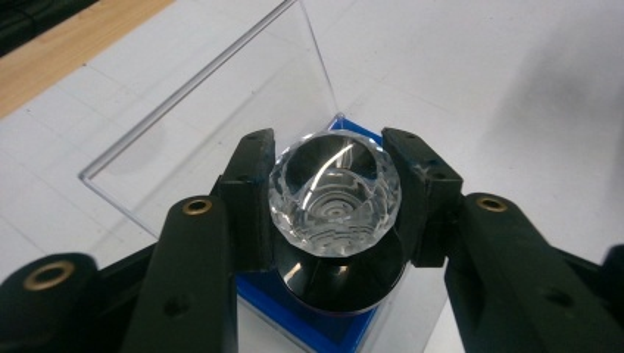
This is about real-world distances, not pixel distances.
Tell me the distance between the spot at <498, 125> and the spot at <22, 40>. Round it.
about 70 inches
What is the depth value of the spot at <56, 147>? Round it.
about 9 inches
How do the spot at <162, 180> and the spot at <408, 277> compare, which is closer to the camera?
the spot at <408, 277>
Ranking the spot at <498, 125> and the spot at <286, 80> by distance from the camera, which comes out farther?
the spot at <498, 125>
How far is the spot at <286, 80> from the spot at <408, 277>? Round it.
about 5 inches
